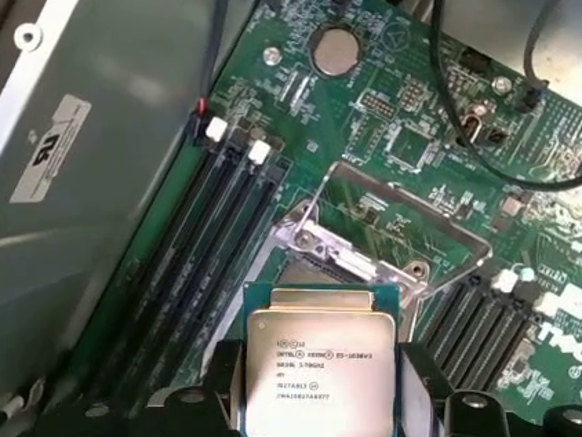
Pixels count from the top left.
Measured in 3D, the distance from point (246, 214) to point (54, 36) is 0.155 m.
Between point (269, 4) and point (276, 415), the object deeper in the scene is point (269, 4).
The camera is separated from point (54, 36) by 0.093 m.
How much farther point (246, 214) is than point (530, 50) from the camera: 0.063 m.
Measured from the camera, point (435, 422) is 0.110 m away.
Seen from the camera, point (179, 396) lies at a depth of 0.108 m.
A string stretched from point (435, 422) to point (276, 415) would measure 0.045 m.
